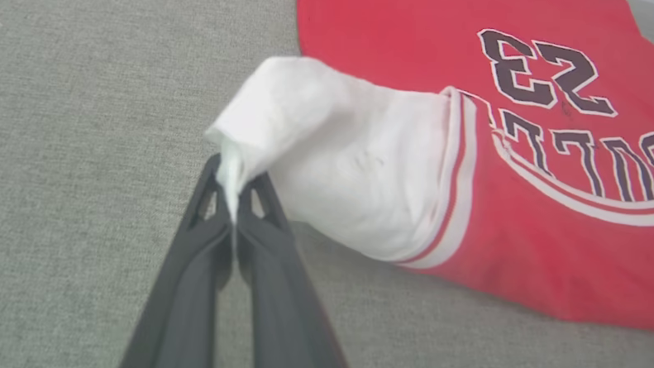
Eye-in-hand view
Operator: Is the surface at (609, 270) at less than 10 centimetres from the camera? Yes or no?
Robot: no
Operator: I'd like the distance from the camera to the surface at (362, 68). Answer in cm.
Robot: The surface at (362, 68) sits about 26.8 centimetres away.
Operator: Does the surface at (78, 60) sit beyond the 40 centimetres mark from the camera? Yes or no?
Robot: no
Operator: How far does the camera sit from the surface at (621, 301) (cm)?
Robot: Maybe 22.7 centimetres.
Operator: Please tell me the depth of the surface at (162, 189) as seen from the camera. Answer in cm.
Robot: About 19.0 centimetres from the camera.
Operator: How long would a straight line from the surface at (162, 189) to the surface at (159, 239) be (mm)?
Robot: Roughly 25 millimetres in a straight line.
